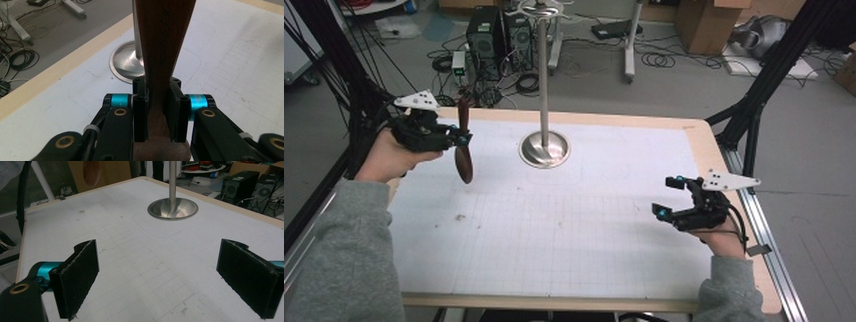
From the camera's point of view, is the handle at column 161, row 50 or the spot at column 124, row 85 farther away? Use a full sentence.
Of the spot at column 124, row 85 and the handle at column 161, row 50, the one with the larger depth is the spot at column 124, row 85.
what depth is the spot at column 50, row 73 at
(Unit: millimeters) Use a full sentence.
Relative to the camera, the spot at column 50, row 73 sits at a depth of 362 mm.
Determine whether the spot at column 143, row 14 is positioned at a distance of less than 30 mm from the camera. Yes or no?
no
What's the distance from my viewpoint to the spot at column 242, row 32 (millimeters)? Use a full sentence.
The z-distance from the camera to the spot at column 242, row 32 is 431 mm.
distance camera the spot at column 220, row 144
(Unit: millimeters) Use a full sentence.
The spot at column 220, row 144 sits 52 mm from the camera.
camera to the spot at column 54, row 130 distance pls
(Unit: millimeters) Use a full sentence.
From the viewpoint of this photo, the spot at column 54, row 130 is 278 mm away.
